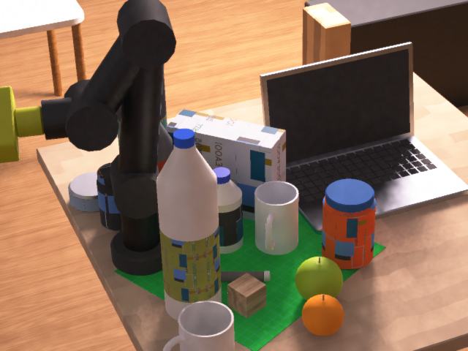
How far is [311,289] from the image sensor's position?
1713 mm

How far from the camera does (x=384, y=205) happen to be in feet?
6.389

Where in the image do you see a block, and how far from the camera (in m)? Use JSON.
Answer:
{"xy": [246, 295], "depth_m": 1.705}

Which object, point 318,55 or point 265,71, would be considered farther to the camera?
point 265,71

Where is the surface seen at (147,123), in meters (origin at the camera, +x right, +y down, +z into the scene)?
(-0.130, -0.077, 1.690)

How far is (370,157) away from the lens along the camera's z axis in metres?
2.078

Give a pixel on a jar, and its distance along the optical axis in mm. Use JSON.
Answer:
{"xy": [349, 224], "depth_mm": 1762}

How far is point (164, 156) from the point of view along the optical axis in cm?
187.7

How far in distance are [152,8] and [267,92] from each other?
417 millimetres

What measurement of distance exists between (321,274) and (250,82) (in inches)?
86.18

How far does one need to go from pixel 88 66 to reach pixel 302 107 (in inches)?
81.28

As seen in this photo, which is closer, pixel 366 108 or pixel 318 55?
pixel 366 108

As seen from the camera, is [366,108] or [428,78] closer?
[366,108]

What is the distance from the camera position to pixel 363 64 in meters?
2.040

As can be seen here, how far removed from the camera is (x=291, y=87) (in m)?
2.000

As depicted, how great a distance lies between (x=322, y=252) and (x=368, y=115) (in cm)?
35.6

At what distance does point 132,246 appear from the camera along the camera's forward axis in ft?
5.947

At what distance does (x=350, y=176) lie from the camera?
2.025m

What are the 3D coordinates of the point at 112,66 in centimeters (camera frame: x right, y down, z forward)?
(-17.7, -15.8, 163.5)
